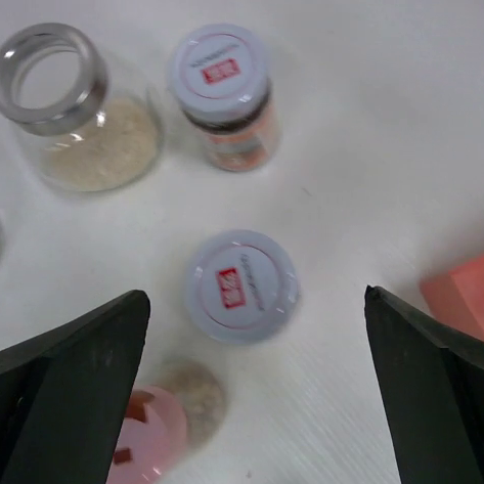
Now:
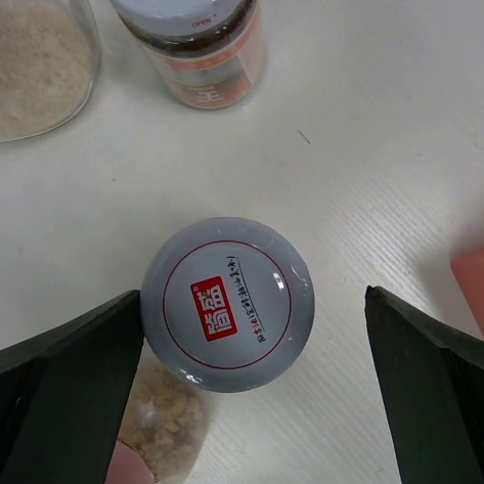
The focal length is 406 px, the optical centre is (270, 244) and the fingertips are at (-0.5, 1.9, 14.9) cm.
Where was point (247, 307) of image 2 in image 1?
[252, 288]
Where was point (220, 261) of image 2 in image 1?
[236, 257]
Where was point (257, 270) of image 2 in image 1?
[260, 264]
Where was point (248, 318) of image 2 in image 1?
[252, 295]
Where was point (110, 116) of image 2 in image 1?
[166, 174]
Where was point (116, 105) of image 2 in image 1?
[171, 168]
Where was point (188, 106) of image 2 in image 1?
[221, 169]
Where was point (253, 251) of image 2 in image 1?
[258, 251]
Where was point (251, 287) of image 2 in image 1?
[256, 275]
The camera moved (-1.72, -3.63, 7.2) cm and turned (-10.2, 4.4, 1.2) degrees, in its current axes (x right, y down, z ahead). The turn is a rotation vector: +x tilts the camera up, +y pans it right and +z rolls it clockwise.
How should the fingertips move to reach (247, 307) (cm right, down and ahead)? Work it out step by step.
Match in image 1: (252, 288)
Lens distortion: small
Corrected for the turn = (252, 288) rotated by (10.2, -4.4, -1.2) degrees = (221, 216)
Disparity in y = 216 - 307 = -91 px
Pixels from centre = 216 - 244 = -28 px
Depth = (focal length * move down - pixels from centre * move ahead) / disparity = (406 * (-3.63) - (-28) * 7.2) / (-91) = (-1473.78 - (-201.6)) / (-91) = -1272.18 / (-91) = 14.0 cm
Right of the camera = (x - centre x) * depth / focal length = (247 - 270) * 14.0 / 406 = -0.8 cm
Down from the camera = (y - centre y) * depth / focal length = (307 - 244) * 14.0 / 406 = 2.2 cm
From the fingertips = (right, down, depth) - fingertips = (-0.8, 2.2, 14.0) - (-0.5, 1.9, 14.9) = (-0.3, 0.3, -0.9) cm
Would closing now pinch that exact spot? yes
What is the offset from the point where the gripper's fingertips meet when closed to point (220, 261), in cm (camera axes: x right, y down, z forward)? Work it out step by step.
Match in image 1: (236, 257)
Lens distortion: small
Corrected for the turn = (236, 257) rotated by (10.2, -4.4, -1.2) degrees = (203, 185)
Disparity in y = 185 - 261 = -76 px
Pixels from centre = 185 - 244 = -59 px
Depth = (focal length * move down - pixels from centre * move ahead) / disparity = (406 * (-3.63) - (-59) * 7.2) / (-76) = (-1473.78 - (-424.8)) / (-76) = -1048.98 / (-76) = 13.8 cm
Right of the camera = (x - centre x) * depth / focal length = (220 - 270) * 13.8 / 406 = -1.7 cm
Down from the camera = (y - centre y) * depth / focal length = (261 - 244) * 13.8 / 406 = 0.6 cm
From the fingertips = (right, down, depth) - fingertips = (-1.7, 0.6, 13.8) - (-0.5, 1.9, 14.9) = (-1.2, -1.3, -1.1) cm
Would closing now pinch that exact spot? no
